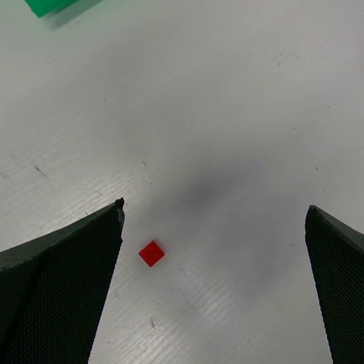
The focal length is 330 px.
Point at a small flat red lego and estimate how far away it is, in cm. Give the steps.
Position in the image: (151, 253)
Edge pixels: (143, 260), (159, 246)
Apparent size = √((159 - 143)² + (260 - 246)²) = 21 px
Real size ≈ 1.8 cm
Depth = focal length × real size / apparent size = 330 × 1.8 / 21 = 28.3 cm
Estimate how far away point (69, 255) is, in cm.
9.9
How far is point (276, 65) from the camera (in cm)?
32.4
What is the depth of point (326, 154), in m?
0.328
